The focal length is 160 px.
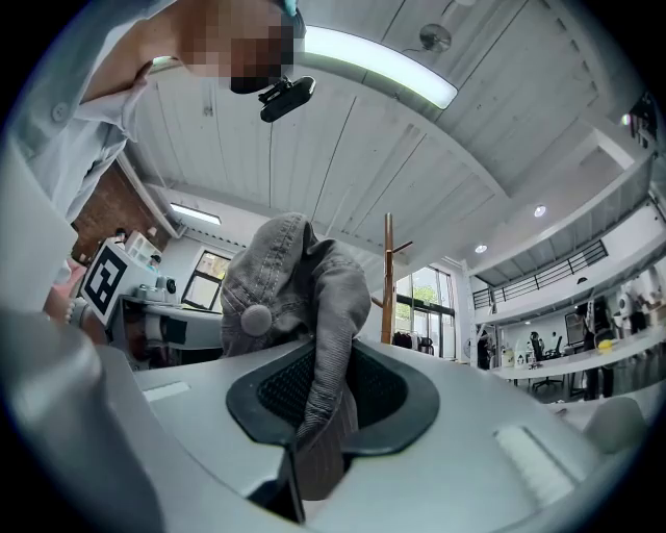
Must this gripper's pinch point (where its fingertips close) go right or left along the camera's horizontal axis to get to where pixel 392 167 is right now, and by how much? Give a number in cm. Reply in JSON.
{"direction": "right", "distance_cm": 64.5}

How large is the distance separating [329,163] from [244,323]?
6.367 feet

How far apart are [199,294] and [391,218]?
487.1 centimetres

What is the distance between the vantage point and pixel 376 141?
1.290 metres

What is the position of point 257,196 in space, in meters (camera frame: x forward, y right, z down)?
(2.230, -1.222, -1.096)

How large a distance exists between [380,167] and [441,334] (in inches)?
272.68

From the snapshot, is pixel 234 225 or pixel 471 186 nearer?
pixel 471 186

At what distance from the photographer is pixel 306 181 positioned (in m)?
1.891

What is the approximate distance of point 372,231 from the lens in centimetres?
250.1

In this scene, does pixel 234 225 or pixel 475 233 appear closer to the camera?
pixel 475 233

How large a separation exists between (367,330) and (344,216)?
3177 mm

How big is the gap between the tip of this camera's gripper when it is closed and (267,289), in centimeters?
5.4

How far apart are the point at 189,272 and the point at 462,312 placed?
10046 millimetres

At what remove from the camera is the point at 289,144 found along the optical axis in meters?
1.455

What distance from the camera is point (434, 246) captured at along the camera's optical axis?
90.40 inches

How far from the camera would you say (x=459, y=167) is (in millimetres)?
1255

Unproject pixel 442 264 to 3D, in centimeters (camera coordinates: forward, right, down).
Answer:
(602.8, 469.8, -1.1)

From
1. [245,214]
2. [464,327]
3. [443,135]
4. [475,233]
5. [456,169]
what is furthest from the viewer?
[464,327]

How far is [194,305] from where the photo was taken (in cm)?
327.0

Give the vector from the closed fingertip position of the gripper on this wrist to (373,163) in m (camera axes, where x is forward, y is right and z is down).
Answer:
(1.411, 0.428, -1.161)

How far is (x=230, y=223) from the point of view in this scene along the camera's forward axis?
3.040m

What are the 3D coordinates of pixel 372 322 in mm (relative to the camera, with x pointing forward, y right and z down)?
(4202, 1054, 1604)

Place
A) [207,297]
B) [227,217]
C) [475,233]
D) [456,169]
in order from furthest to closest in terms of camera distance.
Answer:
[207,297] → [227,217] → [475,233] → [456,169]

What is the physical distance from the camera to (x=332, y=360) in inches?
3.39

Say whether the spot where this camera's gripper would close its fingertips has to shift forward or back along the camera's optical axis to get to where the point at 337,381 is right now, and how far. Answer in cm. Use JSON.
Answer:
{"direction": "back", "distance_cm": 2.4}

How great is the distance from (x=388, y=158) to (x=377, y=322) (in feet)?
13.183

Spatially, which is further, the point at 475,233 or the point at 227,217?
the point at 227,217
